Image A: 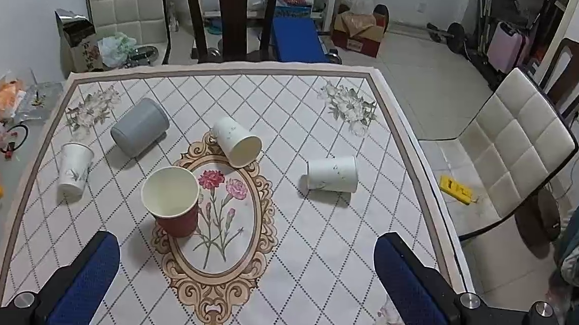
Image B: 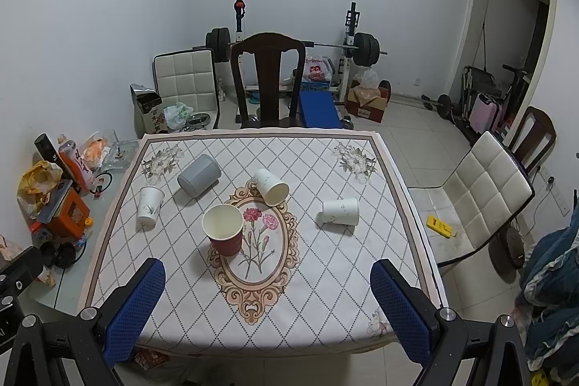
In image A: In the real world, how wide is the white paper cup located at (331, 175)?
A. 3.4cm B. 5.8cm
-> B. 5.8cm
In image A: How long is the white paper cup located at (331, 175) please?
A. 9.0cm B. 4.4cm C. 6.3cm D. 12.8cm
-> A. 9.0cm
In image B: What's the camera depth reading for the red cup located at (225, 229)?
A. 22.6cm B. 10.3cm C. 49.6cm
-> C. 49.6cm
